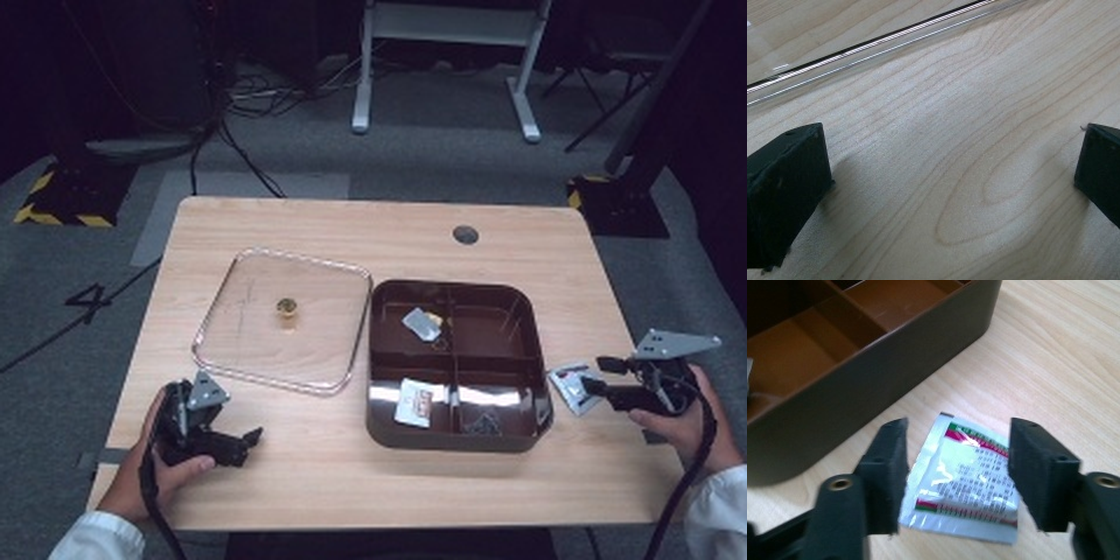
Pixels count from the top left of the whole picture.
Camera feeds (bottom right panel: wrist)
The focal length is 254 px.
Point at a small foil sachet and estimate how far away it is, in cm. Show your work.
Location: (965, 479)
Edge pixels: (956, 536), (980, 426)
Span in pixels = √((980 − 956)² + (536 − 426)²) = 113 px
Real span ≈ 7.3 cm
Distance = focal length × real span ÷ span in pixels = 254 × 7.3 ÷ 113 = 16.4 cm
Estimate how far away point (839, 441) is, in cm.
16.9
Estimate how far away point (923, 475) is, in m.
0.156
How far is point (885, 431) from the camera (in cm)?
9.1
